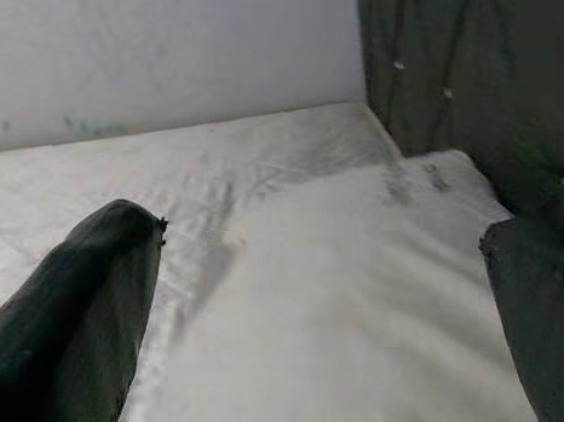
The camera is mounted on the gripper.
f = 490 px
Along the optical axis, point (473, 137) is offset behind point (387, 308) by eleven inches.
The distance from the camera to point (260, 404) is ten inches.
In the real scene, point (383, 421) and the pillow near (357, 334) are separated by two inches, point to point.
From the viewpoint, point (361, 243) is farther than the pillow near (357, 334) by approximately three inches.
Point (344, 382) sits ten inches from the camera.
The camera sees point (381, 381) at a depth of ten inches.
